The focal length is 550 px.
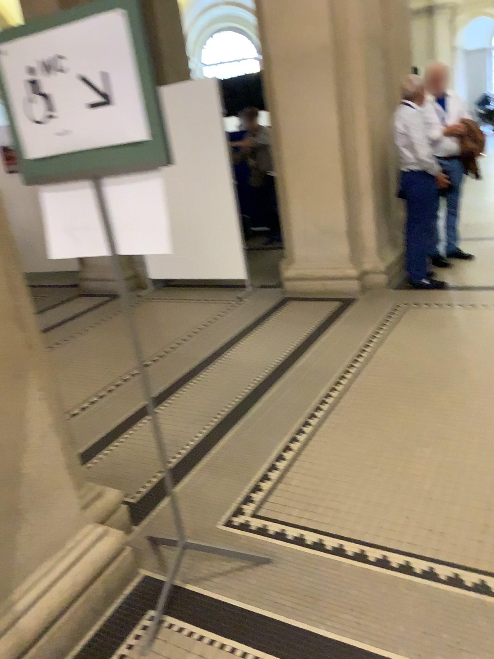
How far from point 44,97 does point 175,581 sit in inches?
63.5

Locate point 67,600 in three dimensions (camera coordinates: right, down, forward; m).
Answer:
(-0.58, 0.87, 1.75)

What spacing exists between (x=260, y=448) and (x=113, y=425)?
0.94 meters

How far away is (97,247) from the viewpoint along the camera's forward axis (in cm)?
161

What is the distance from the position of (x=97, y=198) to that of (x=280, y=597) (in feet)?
4.60

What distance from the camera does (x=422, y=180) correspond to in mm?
4340

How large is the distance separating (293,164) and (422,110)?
107cm

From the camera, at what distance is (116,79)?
136 centimetres

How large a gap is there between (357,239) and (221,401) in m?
2.24

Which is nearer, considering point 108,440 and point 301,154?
point 108,440

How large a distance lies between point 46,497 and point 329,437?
4.62ft

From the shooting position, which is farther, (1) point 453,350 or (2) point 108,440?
(1) point 453,350

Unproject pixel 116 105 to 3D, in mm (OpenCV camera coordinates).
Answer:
(-334, -560, 1383)

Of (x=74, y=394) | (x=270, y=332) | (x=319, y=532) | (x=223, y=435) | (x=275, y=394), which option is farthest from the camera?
(x=270, y=332)

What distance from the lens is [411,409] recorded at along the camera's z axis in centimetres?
282

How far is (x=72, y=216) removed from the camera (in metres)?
1.60

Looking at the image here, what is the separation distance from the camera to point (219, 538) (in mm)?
2154

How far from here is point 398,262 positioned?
16.3 ft

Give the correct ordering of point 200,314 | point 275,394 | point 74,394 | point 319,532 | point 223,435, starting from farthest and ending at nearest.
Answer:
point 200,314, point 74,394, point 275,394, point 223,435, point 319,532

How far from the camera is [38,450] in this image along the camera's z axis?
5.65 feet

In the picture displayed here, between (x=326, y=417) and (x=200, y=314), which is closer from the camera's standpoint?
(x=326, y=417)

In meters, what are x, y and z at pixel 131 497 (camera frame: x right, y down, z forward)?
(-0.53, 0.76, 2.47)

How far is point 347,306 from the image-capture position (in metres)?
4.47
